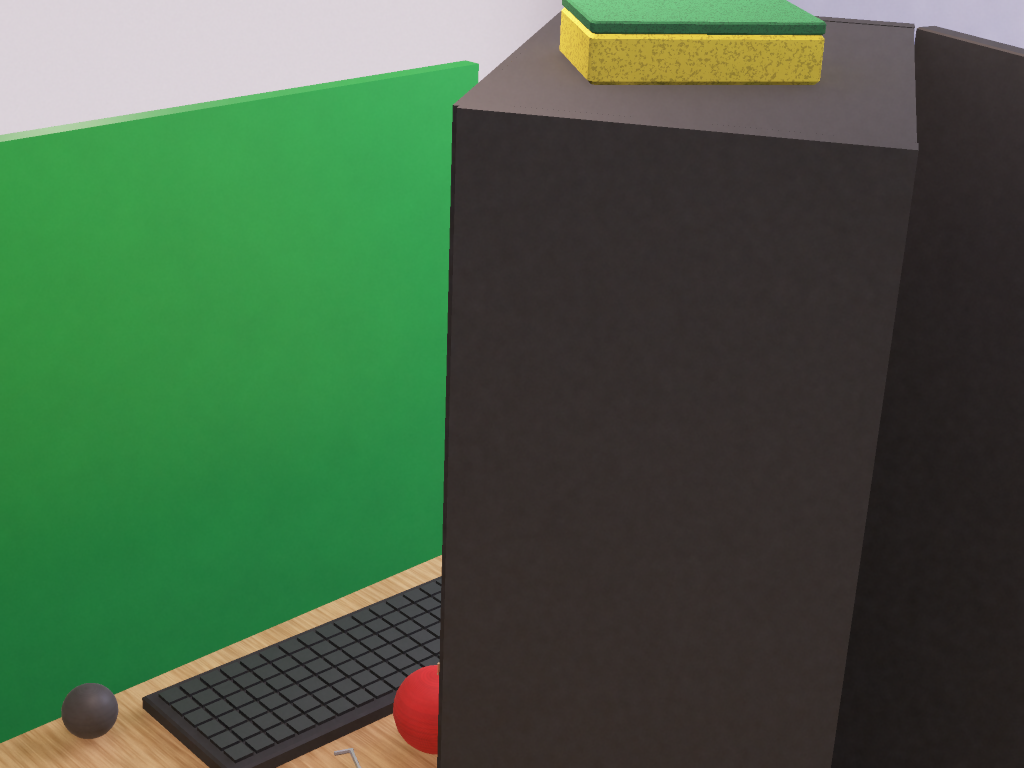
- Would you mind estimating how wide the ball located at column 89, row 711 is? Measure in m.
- 0.04 meters
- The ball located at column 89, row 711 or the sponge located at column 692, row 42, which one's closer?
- The sponge
